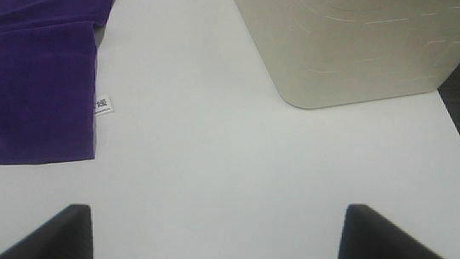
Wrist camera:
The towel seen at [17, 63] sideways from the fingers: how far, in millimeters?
Probably 215 millimeters left.
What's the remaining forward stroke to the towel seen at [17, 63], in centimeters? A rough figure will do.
That'd be 37 centimeters.
